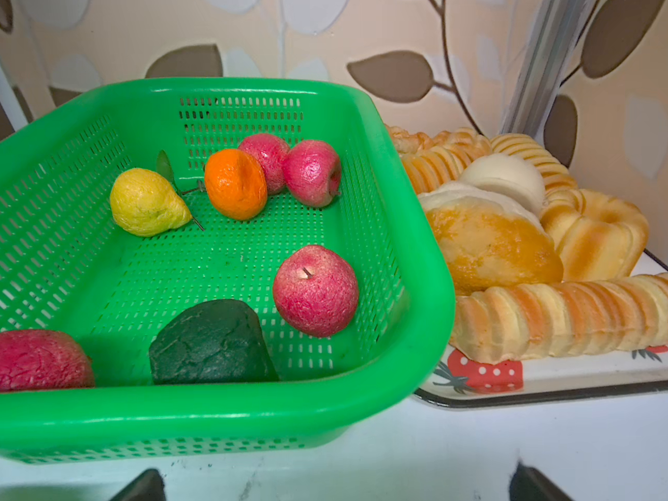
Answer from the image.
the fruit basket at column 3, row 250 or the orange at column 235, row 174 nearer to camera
Of the fruit basket at column 3, row 250 and the orange at column 235, row 174, the one in front from the camera's view is the fruit basket.
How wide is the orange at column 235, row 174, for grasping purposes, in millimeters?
In reality, the orange at column 235, row 174 is 55mm wide.
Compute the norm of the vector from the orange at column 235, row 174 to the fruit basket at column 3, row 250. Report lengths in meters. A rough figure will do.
In the real scene, the orange at column 235, row 174 and the fruit basket at column 3, row 250 are separated by 0.17m, point to point.
